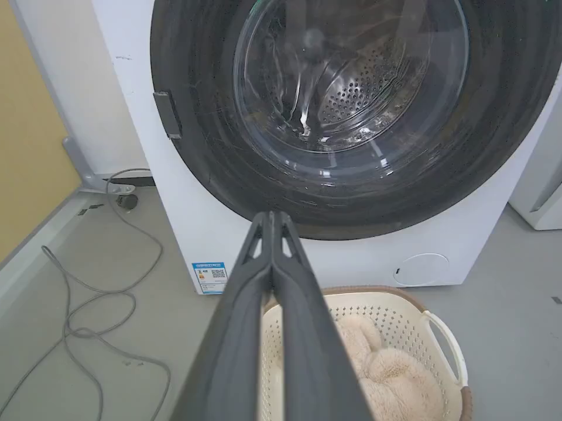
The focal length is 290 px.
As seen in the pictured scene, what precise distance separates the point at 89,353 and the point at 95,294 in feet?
0.561

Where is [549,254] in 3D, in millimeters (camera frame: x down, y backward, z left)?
(117, -736, -706)

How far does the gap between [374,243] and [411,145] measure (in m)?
0.205

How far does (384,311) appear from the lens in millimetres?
527

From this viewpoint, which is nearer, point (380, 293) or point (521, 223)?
point (380, 293)

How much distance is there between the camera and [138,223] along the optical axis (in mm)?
962

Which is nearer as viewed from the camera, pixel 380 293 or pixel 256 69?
pixel 256 69

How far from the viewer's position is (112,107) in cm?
92.4

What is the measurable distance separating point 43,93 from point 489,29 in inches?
44.08

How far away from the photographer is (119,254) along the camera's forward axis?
852mm

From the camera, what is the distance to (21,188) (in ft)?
2.595

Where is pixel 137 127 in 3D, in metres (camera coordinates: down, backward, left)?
(-0.121, -0.409, 0.209)

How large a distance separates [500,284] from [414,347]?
359mm

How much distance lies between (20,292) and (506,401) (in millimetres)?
1155

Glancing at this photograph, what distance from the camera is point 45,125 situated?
85.7cm

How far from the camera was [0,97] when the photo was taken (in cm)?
70.9

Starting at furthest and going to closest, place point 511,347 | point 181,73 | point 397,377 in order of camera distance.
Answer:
point 511,347 → point 397,377 → point 181,73

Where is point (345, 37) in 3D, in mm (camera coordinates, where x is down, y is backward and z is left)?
(-235, -377, -86)

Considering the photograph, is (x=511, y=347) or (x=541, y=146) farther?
(x=541, y=146)

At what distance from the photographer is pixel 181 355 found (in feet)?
1.971

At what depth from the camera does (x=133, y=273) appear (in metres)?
0.788

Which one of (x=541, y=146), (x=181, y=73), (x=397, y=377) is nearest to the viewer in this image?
(x=181, y=73)
